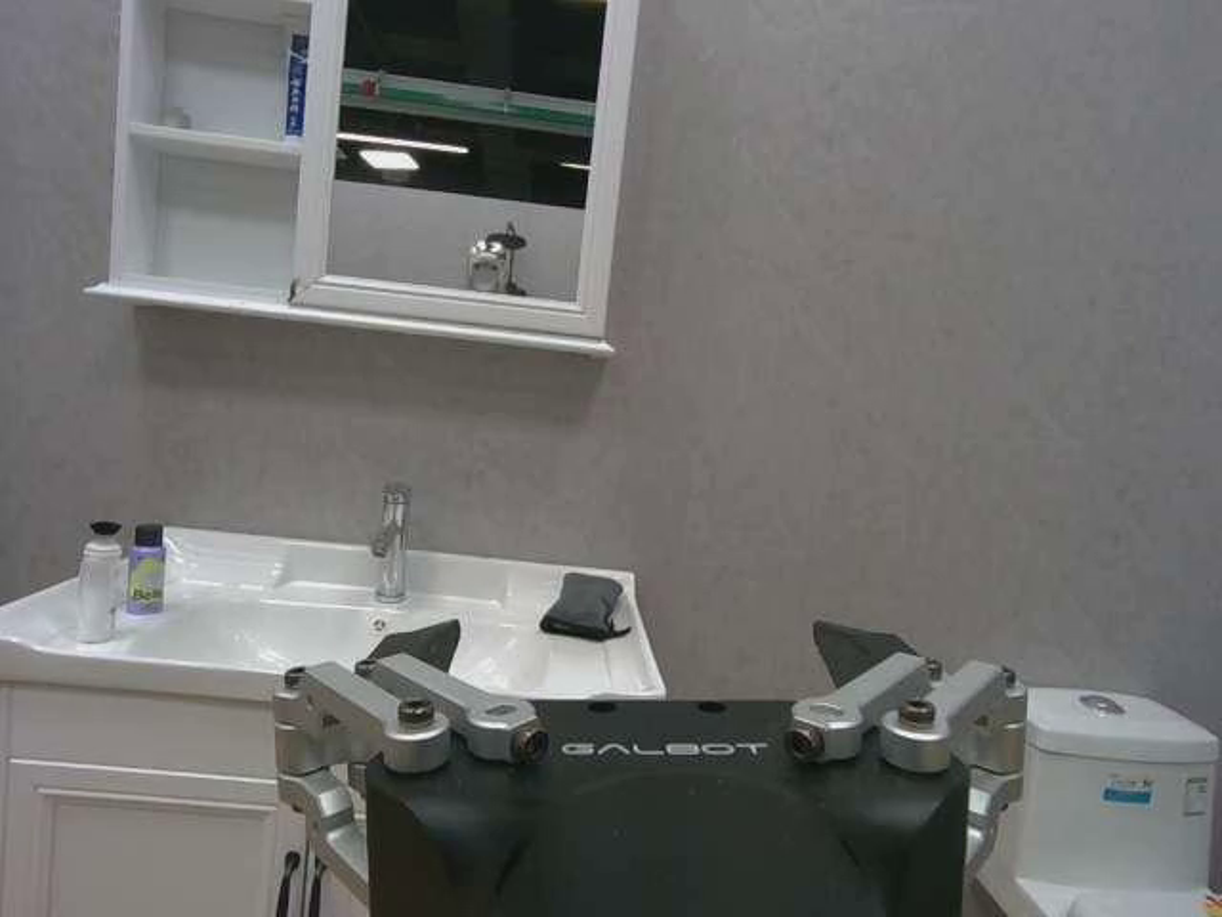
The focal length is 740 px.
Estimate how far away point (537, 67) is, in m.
1.107
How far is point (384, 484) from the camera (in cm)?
124.9
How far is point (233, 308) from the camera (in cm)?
108.6
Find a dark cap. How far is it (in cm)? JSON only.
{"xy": [149, 530], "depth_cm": 99.3}
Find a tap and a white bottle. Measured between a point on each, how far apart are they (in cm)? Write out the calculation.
Tap: at (388, 545), depth ≈ 116.7 cm
White bottle: at (100, 587), depth ≈ 89.2 cm
Difference across the image ≈ 27.5 cm
Depth difference = 116.7 − 89.2 = 27.5 cm
Straight-line distance = √(difference across the image² + depth difference²) = √(27.5² + 27.5²) = 38.9 cm
